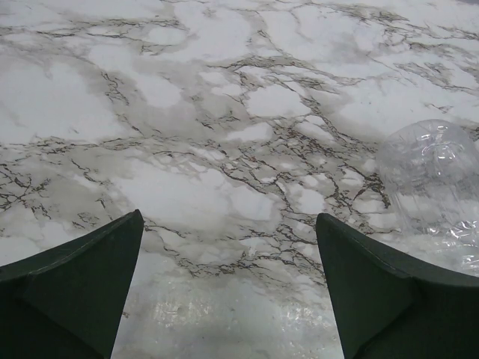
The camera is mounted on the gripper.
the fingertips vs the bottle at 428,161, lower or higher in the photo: Lower
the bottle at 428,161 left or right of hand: Right
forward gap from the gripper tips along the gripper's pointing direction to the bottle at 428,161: 10 centimeters
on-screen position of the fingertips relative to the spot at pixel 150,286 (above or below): Above
